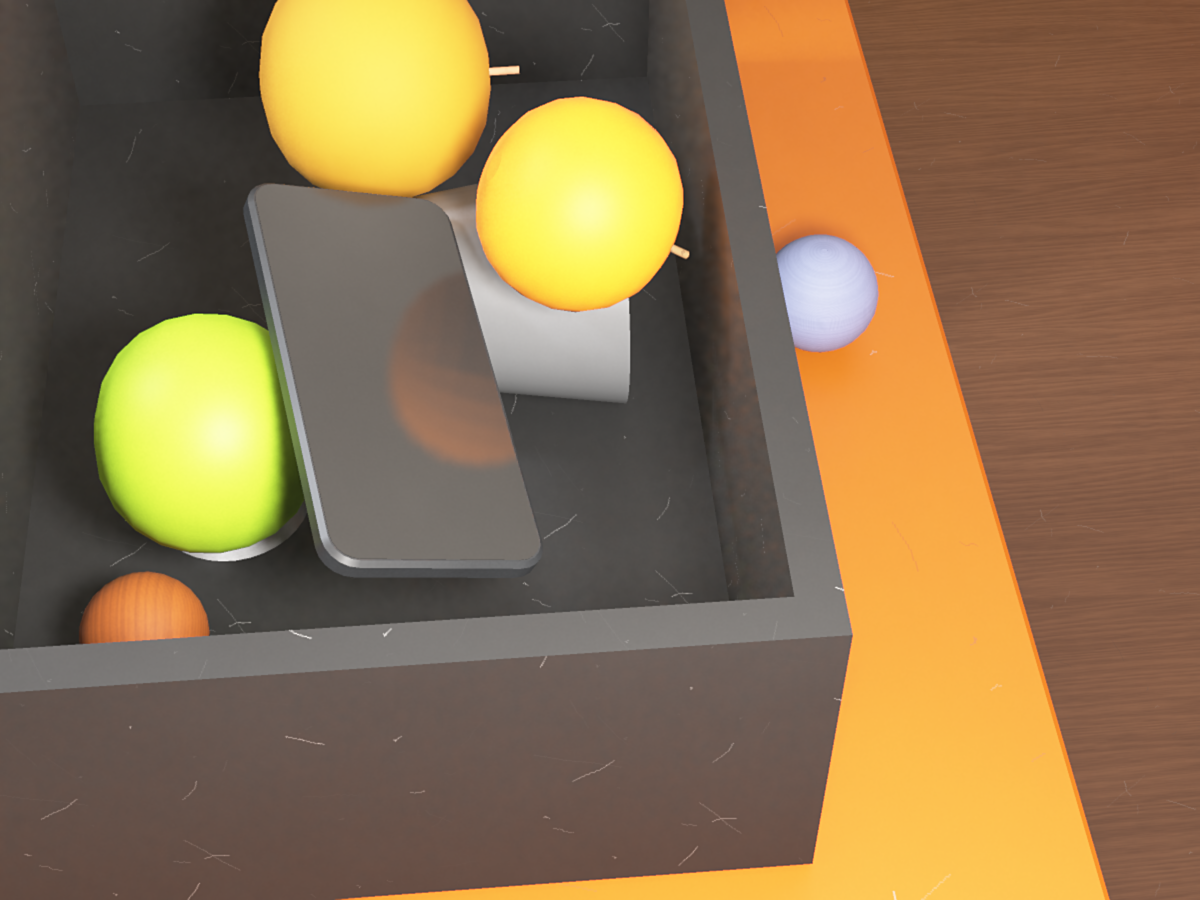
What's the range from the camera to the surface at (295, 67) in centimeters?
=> 65.2 centimetres
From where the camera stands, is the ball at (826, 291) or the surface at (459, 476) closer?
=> The surface at (459, 476)
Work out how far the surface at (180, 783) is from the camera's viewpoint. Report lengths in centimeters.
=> 54.2 centimetres
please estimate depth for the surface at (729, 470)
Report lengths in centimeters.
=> 64.3 centimetres
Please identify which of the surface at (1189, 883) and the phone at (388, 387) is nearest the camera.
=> The phone at (388, 387)
